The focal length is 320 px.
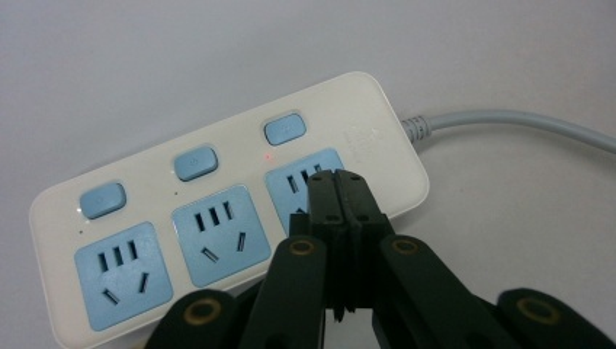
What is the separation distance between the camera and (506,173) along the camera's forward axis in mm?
169

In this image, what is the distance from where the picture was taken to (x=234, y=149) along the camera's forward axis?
141 millimetres

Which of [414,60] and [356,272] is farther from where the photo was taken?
[414,60]

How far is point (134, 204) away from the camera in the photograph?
13.5cm

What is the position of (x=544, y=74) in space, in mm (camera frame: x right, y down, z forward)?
(140, -59, 185)

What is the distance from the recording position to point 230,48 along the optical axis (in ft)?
0.614

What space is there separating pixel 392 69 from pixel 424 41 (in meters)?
0.028

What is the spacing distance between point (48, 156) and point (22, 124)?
0.086 ft

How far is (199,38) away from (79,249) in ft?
0.428

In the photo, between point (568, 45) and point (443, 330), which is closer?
point (443, 330)

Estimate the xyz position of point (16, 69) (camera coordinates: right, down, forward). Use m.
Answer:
(-0.170, -0.062, 0.183)

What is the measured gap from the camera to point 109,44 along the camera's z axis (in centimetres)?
18.7

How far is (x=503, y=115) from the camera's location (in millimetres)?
161

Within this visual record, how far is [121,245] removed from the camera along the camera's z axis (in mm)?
130

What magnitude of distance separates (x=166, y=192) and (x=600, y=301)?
21.3 cm

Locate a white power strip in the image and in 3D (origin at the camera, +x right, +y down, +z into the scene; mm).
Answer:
(225, 211), at (-35, 16, 134)

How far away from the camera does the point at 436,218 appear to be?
163mm

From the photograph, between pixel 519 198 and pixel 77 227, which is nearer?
pixel 77 227
